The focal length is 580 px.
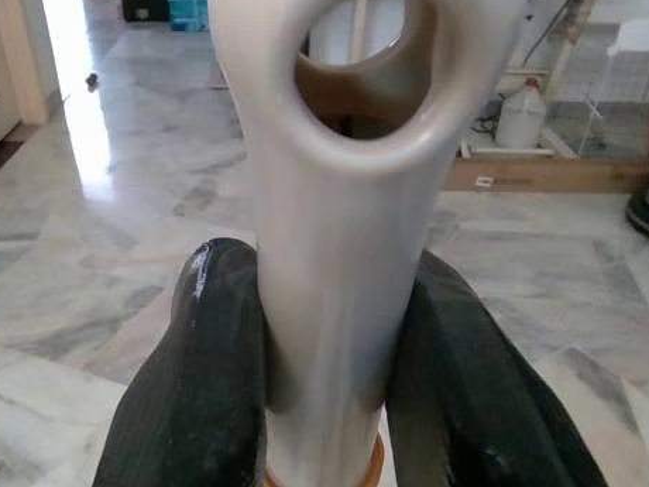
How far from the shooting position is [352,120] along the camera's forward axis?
6.7 cm

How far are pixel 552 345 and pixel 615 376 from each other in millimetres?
125

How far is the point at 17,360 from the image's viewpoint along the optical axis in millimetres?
1093

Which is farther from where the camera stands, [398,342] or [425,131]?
[398,342]

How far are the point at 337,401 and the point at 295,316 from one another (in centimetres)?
1.8

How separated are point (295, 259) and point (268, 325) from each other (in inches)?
0.59

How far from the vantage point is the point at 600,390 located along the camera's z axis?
113.3 cm

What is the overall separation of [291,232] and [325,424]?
0.037 metres

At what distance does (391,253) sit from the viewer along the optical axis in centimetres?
6.7

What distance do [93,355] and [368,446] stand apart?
113.5 centimetres

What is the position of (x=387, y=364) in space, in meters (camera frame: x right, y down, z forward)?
(0.009, 0.017, 0.084)

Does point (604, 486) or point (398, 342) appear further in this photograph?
point (398, 342)

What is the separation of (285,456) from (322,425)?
13mm

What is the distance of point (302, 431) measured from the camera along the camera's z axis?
9.0cm

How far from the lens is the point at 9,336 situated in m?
1.143

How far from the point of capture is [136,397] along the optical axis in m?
0.065

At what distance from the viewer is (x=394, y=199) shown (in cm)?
6.2

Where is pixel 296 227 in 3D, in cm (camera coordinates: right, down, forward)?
(-0.3, -0.2, 6.5)

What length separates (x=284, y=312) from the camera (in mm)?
74

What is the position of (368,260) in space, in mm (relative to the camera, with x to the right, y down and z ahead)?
(5, 2, 67)
